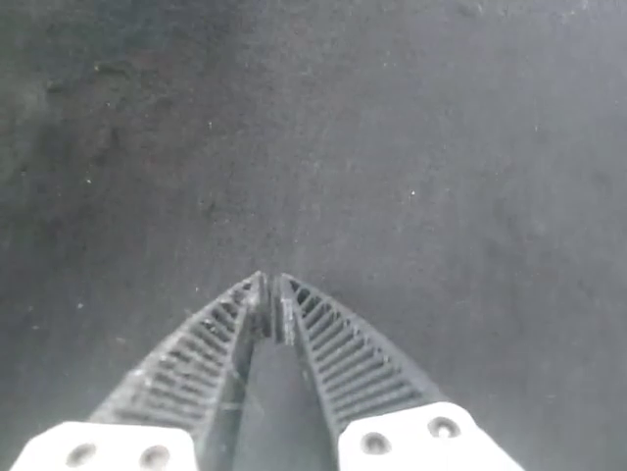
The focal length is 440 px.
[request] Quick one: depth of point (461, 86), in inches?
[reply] 8.1 in or so.
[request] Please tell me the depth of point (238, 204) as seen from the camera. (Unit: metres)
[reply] Roughly 0.174 m from the viewpoint.
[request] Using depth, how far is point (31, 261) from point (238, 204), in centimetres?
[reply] It comes to 7.6 cm.
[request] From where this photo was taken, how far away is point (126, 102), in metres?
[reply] Around 0.181 m.
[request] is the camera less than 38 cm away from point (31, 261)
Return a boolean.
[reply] true
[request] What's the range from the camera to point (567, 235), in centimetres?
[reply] 19.0 cm.
